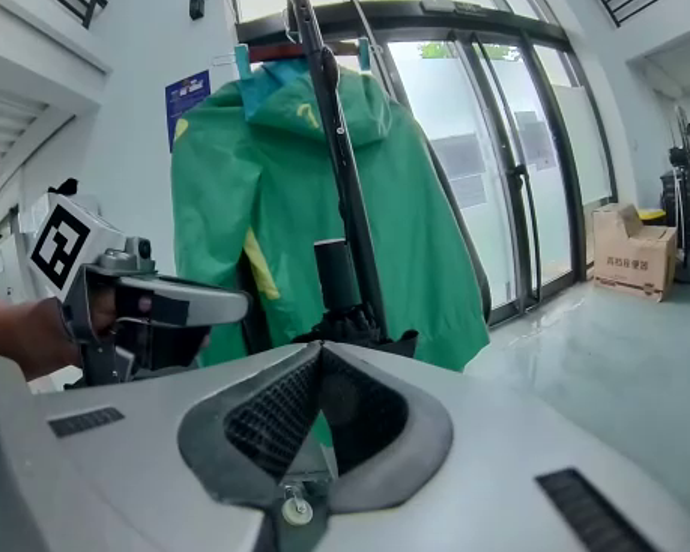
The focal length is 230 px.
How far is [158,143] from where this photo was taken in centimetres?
92.2

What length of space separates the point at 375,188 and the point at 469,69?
209.6 centimetres

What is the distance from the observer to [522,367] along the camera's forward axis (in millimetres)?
1255

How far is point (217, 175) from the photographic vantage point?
0.853 feet

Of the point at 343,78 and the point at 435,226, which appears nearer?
the point at 343,78

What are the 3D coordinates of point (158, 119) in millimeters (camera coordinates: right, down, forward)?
(-1101, -884, 881)

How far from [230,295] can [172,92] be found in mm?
1551

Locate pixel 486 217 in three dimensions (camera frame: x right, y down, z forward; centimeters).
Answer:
(113.1, -42.9, 162.2)

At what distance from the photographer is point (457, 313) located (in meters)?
0.420

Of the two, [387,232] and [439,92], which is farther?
[439,92]

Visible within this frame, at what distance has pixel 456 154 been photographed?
147.1 cm

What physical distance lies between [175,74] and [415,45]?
5.954 feet

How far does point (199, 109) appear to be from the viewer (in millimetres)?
265

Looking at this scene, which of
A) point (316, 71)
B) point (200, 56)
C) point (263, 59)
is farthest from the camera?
point (200, 56)

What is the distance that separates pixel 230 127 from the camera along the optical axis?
0.281 metres

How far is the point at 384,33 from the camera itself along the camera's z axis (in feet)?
3.812

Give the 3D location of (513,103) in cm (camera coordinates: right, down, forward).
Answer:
(154.3, -144.0, 140.7)

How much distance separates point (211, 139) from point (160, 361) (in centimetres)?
30.6

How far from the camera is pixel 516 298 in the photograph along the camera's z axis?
1.824 meters

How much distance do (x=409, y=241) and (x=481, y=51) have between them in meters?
2.350

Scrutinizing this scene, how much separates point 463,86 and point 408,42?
0.585 metres

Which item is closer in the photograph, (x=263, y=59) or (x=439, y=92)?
(x=263, y=59)

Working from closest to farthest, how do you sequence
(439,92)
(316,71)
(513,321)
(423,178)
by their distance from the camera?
(316,71), (423,178), (439,92), (513,321)
